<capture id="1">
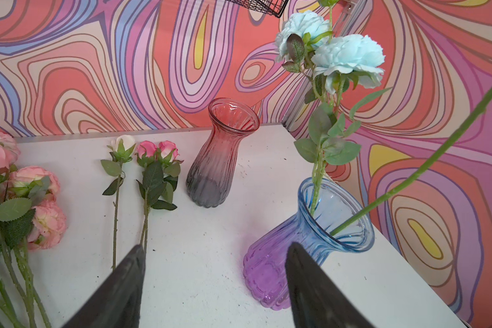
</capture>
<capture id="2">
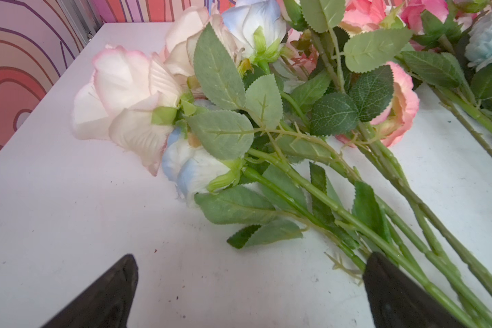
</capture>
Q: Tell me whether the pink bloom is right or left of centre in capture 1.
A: Left
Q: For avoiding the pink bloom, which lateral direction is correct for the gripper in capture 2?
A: Left
